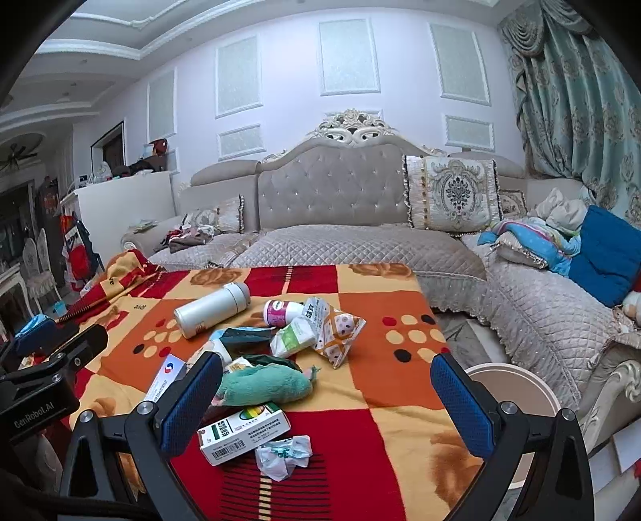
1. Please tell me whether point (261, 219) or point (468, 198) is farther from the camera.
Point (261, 219)
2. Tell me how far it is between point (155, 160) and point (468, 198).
269 cm
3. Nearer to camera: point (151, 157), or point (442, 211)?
Point (442, 211)
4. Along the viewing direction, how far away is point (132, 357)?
38 cm
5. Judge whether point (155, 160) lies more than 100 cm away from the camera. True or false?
True
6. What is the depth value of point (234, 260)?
139 cm
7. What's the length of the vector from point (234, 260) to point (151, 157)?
159 cm
